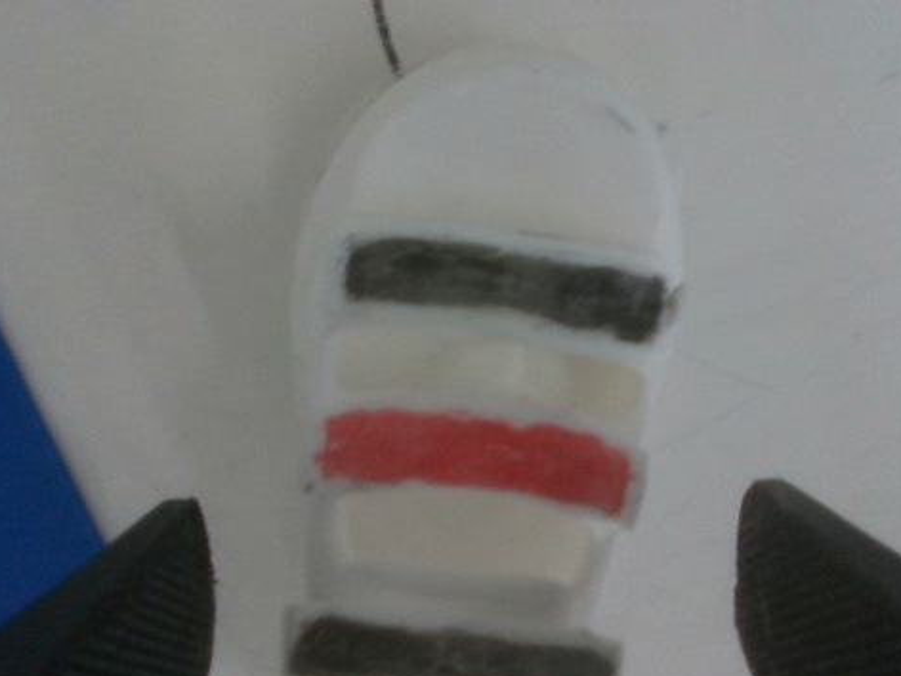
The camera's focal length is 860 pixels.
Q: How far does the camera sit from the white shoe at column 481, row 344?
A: 10.4 cm.
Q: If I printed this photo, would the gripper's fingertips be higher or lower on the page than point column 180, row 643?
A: Higher.
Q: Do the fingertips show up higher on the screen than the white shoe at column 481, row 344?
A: No.
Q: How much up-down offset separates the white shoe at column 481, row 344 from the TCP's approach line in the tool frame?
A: Up 3.5 cm.
